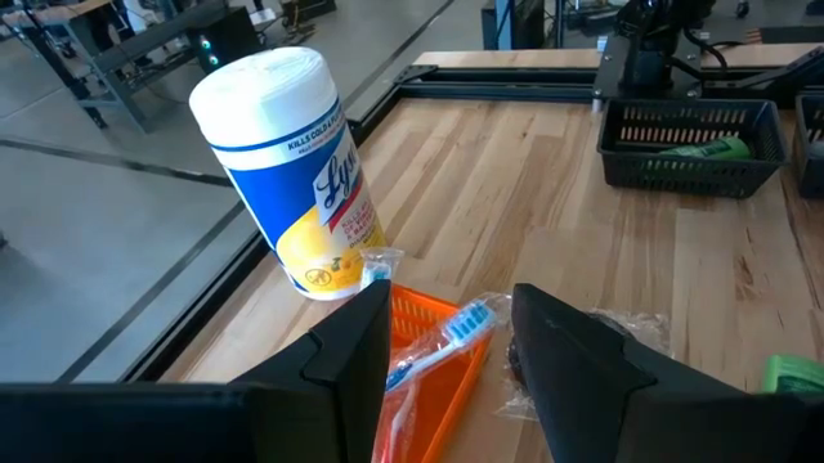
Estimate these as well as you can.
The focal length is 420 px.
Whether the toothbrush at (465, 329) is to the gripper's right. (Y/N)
Y

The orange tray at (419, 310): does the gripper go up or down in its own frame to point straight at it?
Down

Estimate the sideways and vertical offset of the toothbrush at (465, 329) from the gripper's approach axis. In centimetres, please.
Right 2 cm; down 10 cm

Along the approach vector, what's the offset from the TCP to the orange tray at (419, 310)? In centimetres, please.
About 20 cm

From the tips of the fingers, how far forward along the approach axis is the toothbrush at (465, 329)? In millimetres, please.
About 148 mm

